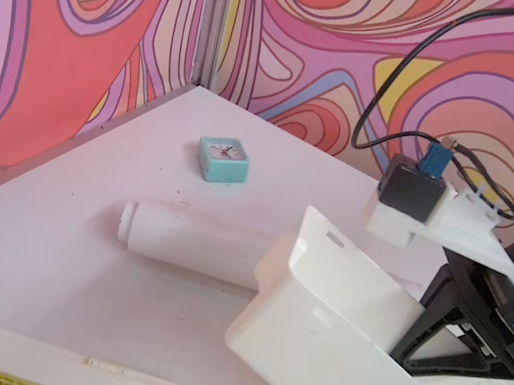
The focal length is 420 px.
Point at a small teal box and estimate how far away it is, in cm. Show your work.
Location: (223, 152)
Edge pixels: (198, 158), (249, 161)
Size in the image = sqrt((249 - 198)^2 + (161 - 158)^2) = 51 px
Actual size: about 6.8 cm
Depth = focal length * actual size / size in the image = 420 * 6.8 / 51 = 56.0 cm
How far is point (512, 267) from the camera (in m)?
0.245
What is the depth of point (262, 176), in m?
0.595
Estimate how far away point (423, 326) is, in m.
0.280
